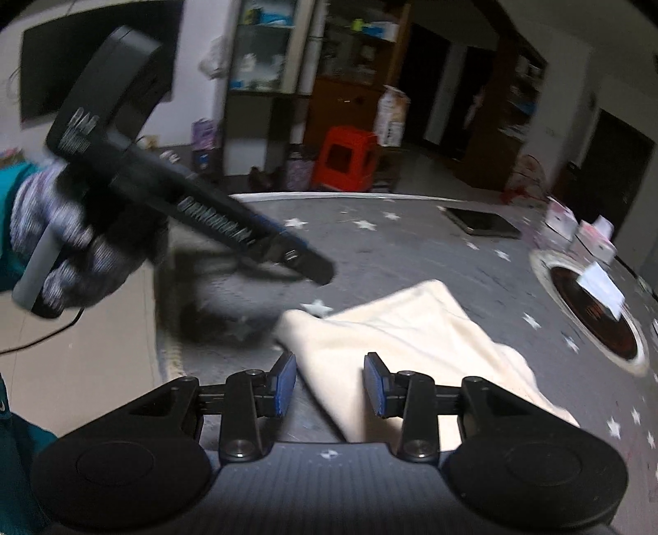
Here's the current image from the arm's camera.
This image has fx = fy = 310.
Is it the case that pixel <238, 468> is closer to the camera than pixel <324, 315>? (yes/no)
Yes
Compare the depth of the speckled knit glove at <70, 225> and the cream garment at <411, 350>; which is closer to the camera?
The speckled knit glove
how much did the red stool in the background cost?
can't tell from the photo
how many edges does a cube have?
a cube has 12 edges.
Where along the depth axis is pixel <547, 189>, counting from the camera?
312.9cm
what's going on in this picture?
a gripper is in front of a table with a star pattern and a folded piece of fabric on it, while a gloved hand holds another black device on the left, in what looks like a home.
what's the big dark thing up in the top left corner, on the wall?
it looks like a flat screen tv.
